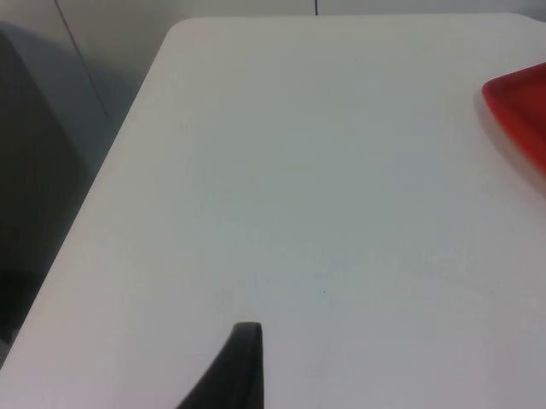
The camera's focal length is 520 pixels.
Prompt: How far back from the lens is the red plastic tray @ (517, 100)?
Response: That's 588 millimetres.

